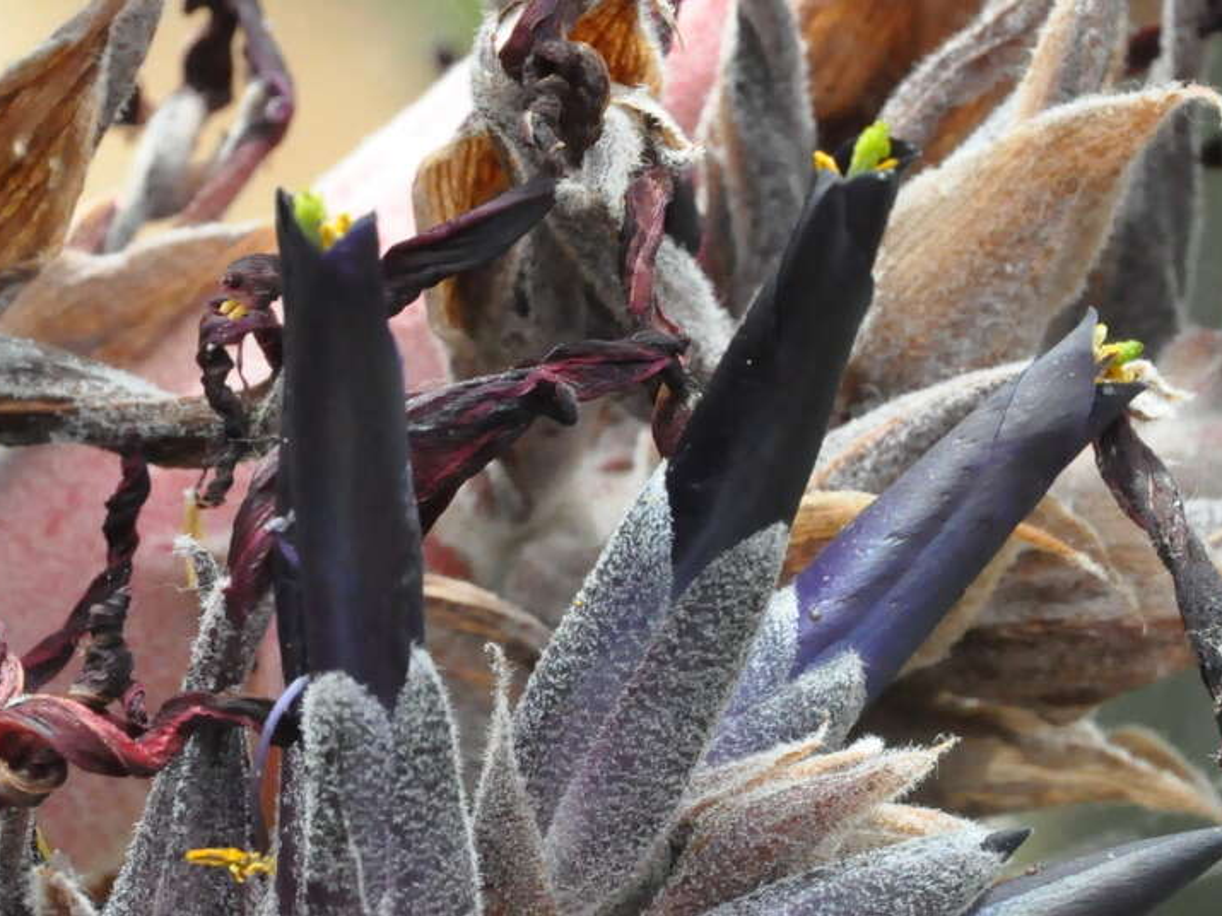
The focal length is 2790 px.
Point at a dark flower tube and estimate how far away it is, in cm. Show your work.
Location: (346, 467)
Edges: (287, 197), (381, 701)
Size in the image = √((381 - 287)² + (701 - 197)²) = 513 px
Actual size ≈ 2.8 cm
Distance = focal length · actual size / size in the image = 2790 · 2.8 / 513 = 15.2 cm
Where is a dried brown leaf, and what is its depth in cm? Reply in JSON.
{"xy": [511, 875], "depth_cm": 16.1}
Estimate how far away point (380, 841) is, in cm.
15.3
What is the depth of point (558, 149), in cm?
18.7
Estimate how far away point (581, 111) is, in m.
0.186
